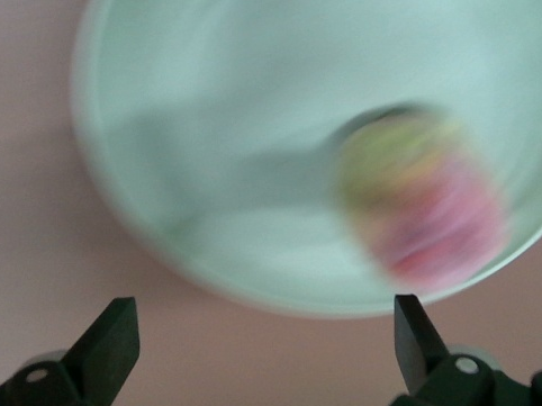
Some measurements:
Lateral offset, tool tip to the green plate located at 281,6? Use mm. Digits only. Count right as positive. +5
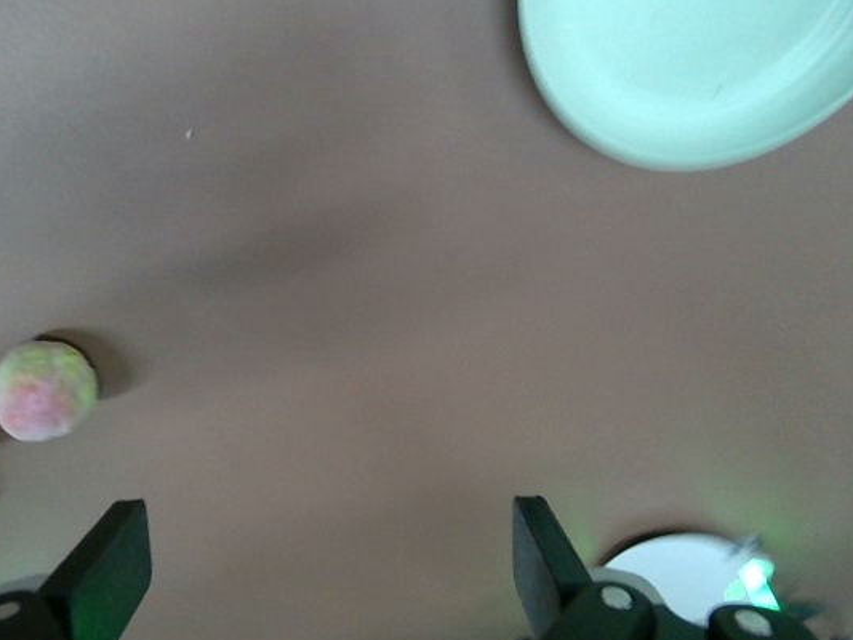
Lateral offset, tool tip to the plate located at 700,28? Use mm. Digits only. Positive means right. +208
